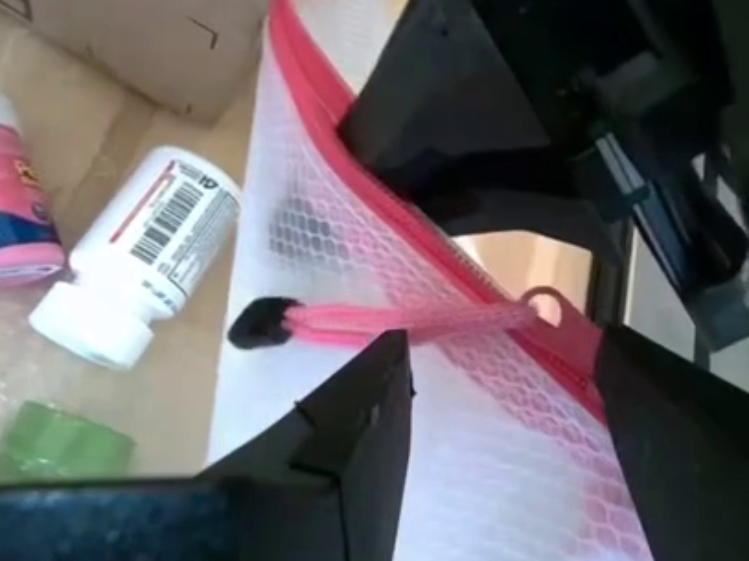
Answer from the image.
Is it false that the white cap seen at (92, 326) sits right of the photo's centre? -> yes
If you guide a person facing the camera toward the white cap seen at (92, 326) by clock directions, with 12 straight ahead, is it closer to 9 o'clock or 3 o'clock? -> 3 o'clock
